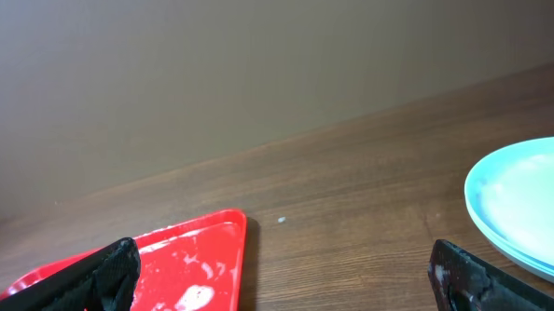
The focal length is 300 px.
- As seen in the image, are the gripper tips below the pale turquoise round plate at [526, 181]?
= yes
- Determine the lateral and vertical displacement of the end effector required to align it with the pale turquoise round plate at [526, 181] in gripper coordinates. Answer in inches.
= right 10; down 4
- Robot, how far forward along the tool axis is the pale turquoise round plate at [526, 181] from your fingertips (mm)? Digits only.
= 208
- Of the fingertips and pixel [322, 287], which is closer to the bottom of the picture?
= pixel [322, 287]
